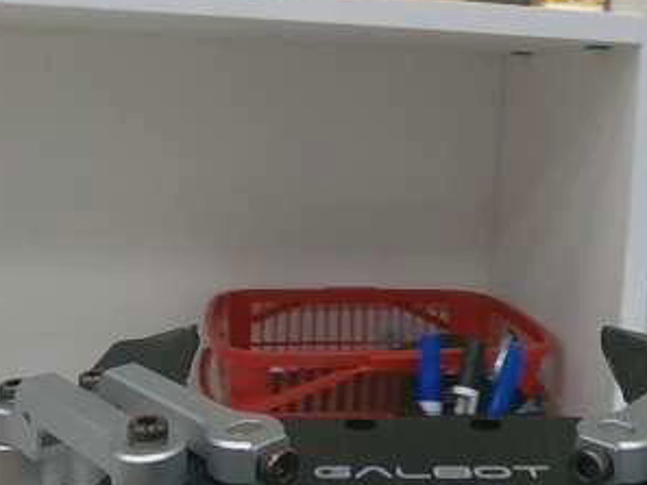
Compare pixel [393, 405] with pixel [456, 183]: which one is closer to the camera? Pixel [393, 405]
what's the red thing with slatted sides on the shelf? a plastic basket
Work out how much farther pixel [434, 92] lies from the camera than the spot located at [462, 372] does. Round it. 0.19 metres
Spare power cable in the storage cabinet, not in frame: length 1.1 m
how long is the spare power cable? The spare power cable is 1.1 m long.
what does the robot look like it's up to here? reaching toward a basket on a shelf
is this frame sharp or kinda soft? It's soft and low-res, with fine detail blurred.
